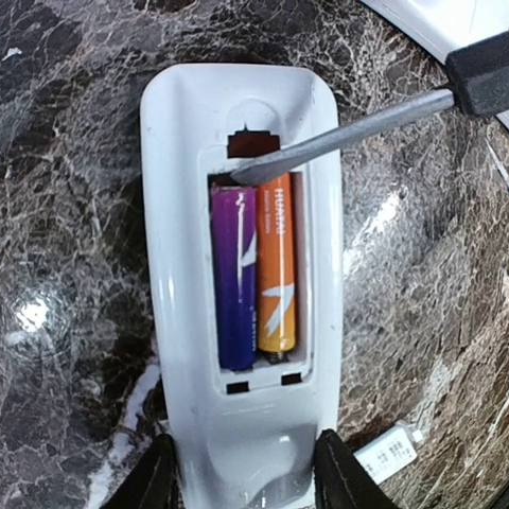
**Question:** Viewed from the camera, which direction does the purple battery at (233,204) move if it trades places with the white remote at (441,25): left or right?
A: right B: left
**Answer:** A: right

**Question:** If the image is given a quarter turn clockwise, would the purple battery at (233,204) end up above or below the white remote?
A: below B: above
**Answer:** B: above

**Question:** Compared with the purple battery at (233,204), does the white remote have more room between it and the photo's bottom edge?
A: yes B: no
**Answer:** A: yes

